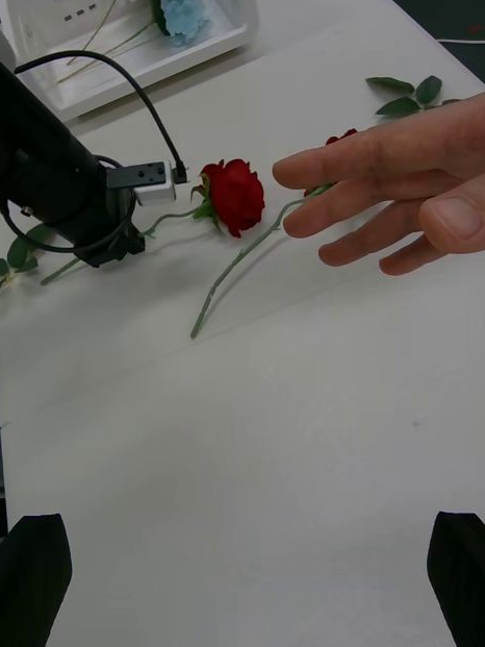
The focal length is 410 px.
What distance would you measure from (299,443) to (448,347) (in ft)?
0.581

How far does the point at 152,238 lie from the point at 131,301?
95mm

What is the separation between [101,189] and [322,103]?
1.179ft

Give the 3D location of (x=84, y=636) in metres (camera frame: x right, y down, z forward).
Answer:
(-0.141, 0.279, 0.359)

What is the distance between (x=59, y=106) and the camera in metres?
0.634

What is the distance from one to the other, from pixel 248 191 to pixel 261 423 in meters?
0.262

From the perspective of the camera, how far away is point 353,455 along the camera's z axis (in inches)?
15.06

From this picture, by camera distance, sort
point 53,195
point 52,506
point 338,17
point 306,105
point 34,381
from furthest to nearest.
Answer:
point 338,17, point 306,105, point 34,381, point 52,506, point 53,195

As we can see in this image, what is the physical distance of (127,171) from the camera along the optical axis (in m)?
0.426

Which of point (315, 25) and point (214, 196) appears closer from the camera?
point (214, 196)

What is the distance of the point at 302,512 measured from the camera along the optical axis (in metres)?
0.370

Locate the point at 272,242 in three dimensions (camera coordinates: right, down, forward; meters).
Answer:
(0.036, -0.099, 0.500)

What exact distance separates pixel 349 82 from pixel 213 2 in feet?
1.085

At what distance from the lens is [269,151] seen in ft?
1.853

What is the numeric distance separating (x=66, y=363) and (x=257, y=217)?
28.7 cm

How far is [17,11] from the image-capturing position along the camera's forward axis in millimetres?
672

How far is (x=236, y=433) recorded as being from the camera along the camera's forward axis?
41.0cm

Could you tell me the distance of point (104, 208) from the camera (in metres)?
0.419

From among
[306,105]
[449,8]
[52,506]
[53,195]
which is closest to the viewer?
[53,195]

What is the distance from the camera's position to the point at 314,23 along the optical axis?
26.32 inches

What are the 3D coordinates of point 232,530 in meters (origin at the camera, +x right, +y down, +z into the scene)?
(-0.009, 0.191, 0.374)

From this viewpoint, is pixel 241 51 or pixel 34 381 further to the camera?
pixel 241 51
